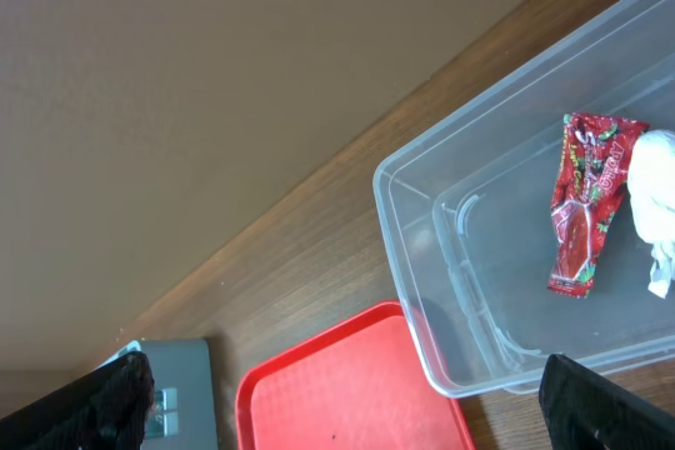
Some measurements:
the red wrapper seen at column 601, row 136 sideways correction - right 18.7 cm
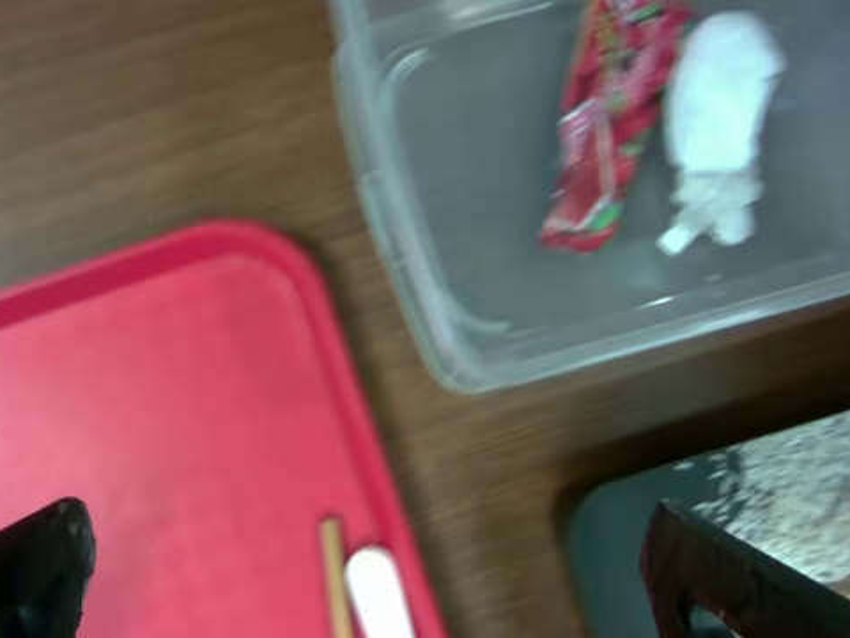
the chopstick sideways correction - left 1.7 cm
